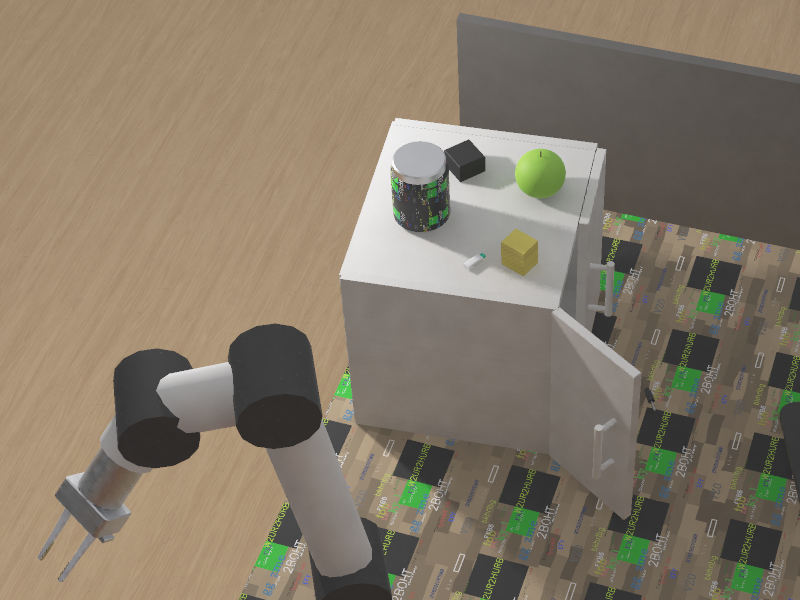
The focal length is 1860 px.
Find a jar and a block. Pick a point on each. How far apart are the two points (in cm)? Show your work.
Jar: pixel (420, 186), depth ≈ 252.2 cm
Block: pixel (519, 252), depth ≈ 249.8 cm
Difference across the image ≈ 16.0 cm
Depth difference = 252.2 - 249.8 = 2.4 cm
Distance = √(difference across the image² + depth difference²) = √(16.0² + 2.4²) = 16.2 cm
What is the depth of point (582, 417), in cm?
257.1
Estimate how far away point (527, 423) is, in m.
2.681
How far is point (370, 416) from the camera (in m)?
2.756
